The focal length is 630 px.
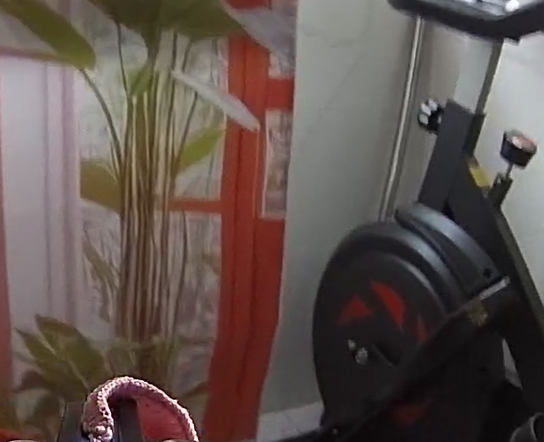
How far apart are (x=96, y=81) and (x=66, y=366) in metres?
0.390

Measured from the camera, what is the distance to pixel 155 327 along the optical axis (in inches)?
34.54

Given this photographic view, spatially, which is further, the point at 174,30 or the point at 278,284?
the point at 278,284

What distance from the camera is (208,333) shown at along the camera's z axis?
0.924m

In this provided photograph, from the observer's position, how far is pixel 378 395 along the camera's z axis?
3.755ft

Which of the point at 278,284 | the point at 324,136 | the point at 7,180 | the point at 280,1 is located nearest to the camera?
the point at 7,180

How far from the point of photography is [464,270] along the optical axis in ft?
3.205

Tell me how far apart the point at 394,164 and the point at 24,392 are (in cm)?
96.5

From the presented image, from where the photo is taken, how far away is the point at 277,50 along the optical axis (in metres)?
0.848

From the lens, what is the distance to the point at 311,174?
1355mm

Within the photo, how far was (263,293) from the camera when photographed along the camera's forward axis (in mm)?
951

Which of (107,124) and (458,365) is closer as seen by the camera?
(107,124)

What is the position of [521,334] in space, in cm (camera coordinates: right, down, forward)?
(38.3, 15.7, 89.4)

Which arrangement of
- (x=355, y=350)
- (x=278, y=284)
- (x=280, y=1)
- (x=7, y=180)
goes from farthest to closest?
(x=355, y=350) → (x=278, y=284) → (x=280, y=1) → (x=7, y=180)

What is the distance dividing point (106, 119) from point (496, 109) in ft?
2.644

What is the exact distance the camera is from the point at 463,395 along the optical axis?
0.988 m

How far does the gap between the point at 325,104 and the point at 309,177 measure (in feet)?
0.519

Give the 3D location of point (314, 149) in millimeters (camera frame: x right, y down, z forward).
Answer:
(93, -150, 1345)

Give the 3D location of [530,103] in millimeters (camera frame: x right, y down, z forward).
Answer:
(524, -233, 1180)

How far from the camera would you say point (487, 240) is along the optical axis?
0.951 m

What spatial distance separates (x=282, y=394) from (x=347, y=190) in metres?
0.481

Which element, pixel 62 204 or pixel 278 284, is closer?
pixel 62 204
